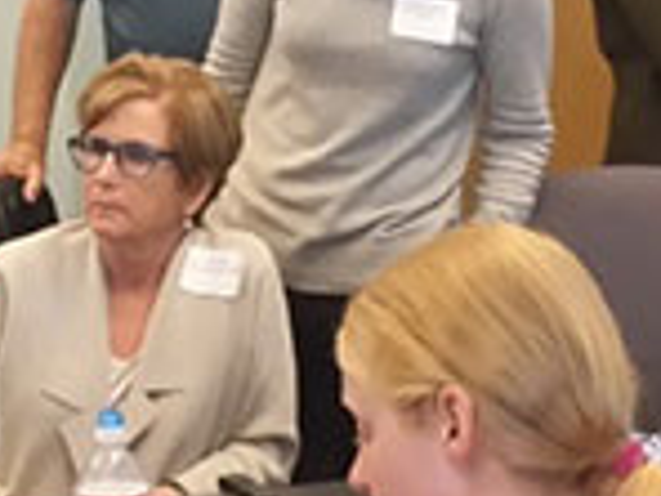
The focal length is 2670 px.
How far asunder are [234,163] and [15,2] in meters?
2.57

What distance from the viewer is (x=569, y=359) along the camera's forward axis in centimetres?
197

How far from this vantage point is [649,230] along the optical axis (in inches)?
151

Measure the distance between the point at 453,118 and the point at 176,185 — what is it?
1.72 ft

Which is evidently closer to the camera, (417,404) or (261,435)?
(417,404)

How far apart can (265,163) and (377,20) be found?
273 mm

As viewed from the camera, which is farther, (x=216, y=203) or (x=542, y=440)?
(x=216, y=203)

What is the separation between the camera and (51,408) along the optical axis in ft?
10.9

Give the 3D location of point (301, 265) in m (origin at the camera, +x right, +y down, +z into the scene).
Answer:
(-0.04, 0.02, 3.73)

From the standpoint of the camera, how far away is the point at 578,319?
199cm

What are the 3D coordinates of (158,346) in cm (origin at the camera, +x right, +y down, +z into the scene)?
(-21, 12, 333)

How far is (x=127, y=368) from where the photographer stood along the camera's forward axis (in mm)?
3336

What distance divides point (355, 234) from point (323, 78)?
22 cm

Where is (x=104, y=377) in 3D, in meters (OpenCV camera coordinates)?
(-0.28, 0.16, 3.33)

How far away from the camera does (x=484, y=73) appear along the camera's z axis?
3.71 meters

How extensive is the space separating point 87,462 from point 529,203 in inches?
32.4

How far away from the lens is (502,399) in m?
1.97

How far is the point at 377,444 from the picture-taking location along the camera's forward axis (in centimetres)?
204

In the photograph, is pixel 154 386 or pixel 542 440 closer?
pixel 542 440

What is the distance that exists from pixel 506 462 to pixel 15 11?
4.16 meters

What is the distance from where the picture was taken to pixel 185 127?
331 cm
